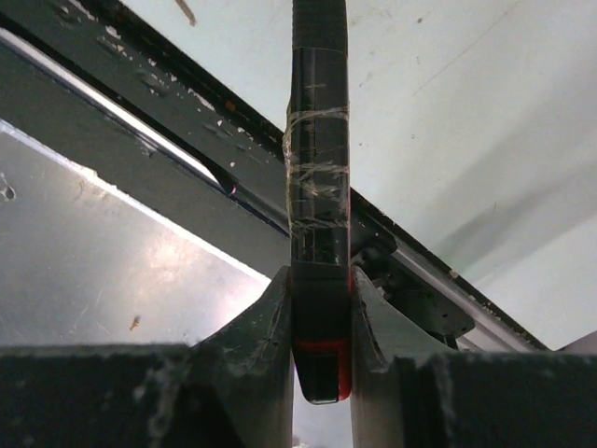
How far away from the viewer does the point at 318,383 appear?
0.116 metres

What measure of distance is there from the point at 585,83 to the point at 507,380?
372mm

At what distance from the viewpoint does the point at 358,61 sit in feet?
0.992

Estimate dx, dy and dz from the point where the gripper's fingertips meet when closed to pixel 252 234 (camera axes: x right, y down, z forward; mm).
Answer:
(-54, -8, 251)

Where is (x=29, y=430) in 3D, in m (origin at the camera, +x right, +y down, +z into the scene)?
(-0.021, 0.016, 0.033)

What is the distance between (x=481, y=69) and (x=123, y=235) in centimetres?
35.4

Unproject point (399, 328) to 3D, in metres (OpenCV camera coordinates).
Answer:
(0.022, 0.022, 0.086)

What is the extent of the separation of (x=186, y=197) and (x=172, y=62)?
11.8cm

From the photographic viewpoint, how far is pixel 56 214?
0.386 metres

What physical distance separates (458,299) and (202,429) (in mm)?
475

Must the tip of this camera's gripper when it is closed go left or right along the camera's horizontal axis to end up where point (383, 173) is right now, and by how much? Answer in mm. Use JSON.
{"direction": "right", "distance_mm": 69}

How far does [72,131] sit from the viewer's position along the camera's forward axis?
335 mm

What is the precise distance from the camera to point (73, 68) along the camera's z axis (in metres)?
0.309

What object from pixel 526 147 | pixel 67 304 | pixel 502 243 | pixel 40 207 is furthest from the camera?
pixel 67 304

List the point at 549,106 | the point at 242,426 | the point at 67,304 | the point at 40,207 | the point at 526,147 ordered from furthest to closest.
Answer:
1. the point at 67,304
2. the point at 40,207
3. the point at 526,147
4. the point at 549,106
5. the point at 242,426

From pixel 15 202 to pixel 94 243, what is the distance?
0.074 meters

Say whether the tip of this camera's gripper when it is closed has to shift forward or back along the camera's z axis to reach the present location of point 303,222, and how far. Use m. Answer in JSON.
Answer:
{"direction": "back", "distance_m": 0.030}

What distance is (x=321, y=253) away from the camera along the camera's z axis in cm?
11.8

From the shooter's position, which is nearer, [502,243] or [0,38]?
[0,38]

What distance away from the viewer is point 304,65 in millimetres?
118

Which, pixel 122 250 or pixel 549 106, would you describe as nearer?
pixel 549 106

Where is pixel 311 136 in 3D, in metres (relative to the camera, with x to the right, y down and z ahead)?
(0.004, -0.026, 0.119)

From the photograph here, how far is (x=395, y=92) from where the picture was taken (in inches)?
12.47

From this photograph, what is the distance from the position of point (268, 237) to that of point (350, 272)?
0.939 feet

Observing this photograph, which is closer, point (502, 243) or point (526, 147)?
point (526, 147)

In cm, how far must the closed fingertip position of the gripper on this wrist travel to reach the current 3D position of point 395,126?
22.3

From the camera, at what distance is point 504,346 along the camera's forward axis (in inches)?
20.51
